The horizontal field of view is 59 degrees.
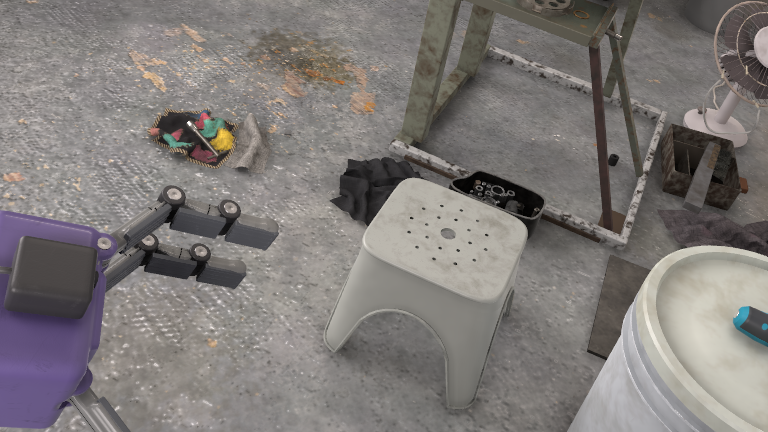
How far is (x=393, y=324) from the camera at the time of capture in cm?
115.2

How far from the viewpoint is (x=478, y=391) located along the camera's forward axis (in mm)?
1058

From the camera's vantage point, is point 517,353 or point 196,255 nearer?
point 196,255

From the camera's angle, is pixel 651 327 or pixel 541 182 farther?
pixel 541 182

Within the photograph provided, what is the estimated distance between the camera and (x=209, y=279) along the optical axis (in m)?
0.475

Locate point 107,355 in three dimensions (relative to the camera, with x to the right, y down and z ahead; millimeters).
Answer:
(-418, 211, 1025)

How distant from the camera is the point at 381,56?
1778 mm

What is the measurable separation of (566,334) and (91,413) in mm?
974

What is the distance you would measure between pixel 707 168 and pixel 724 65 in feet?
0.756

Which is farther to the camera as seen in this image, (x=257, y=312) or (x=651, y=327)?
(x=257, y=312)

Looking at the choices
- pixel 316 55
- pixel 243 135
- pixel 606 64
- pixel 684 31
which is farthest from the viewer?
pixel 684 31

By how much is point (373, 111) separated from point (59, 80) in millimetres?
698

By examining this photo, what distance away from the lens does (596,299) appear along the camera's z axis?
1268 mm

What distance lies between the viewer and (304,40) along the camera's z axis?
1.776 meters

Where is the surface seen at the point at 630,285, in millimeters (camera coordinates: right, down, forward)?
(471, 133, 1297)

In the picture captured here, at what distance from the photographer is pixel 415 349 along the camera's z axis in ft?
3.680

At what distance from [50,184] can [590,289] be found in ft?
3.381

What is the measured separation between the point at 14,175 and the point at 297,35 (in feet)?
2.639

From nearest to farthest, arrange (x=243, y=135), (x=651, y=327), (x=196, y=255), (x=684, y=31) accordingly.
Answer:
(x=196, y=255)
(x=651, y=327)
(x=243, y=135)
(x=684, y=31)

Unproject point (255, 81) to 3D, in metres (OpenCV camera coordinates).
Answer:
(-0.304, -0.318, 1.606)

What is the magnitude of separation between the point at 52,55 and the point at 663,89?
1572 mm

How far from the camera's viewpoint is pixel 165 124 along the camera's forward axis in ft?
4.694

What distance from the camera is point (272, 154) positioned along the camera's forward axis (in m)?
1.423
